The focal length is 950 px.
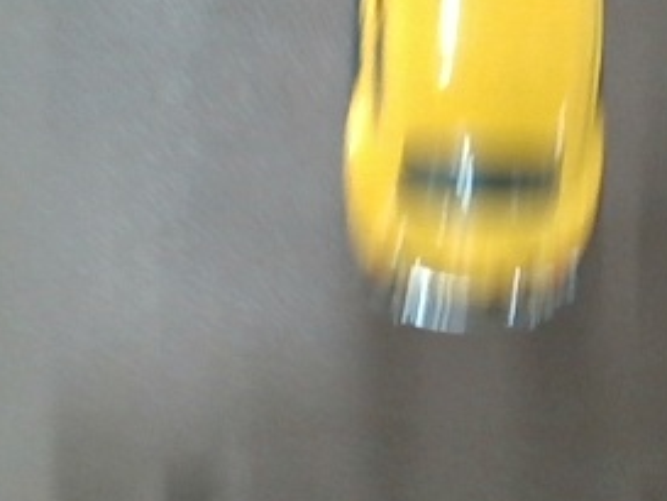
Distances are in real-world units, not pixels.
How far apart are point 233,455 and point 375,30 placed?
0.293 feet

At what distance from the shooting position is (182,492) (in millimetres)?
192

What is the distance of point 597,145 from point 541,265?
2.2cm

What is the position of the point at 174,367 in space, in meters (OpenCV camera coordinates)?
(-0.030, 0.022, 0.190)

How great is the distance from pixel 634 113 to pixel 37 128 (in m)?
0.116

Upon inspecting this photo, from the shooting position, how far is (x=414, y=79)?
0.140 meters

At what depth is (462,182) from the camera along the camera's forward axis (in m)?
0.140

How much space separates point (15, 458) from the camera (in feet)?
0.635

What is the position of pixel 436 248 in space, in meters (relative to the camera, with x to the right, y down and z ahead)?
(0.016, 0.000, 0.143)

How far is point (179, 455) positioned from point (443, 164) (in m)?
0.086

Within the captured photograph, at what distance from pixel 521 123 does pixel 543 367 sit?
6.4 centimetres

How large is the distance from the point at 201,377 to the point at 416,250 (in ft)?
0.208

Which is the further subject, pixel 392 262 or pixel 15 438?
pixel 15 438

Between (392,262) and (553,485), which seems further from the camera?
(553,485)

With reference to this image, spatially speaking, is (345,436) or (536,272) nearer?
(536,272)

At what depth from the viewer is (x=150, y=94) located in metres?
0.186

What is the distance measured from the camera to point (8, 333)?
0.628ft

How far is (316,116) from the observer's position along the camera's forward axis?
0.184 meters

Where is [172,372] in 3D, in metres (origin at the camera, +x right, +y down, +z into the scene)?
(-0.031, 0.023, 0.190)

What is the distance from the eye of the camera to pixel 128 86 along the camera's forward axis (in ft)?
0.610

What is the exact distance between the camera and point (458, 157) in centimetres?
13.9
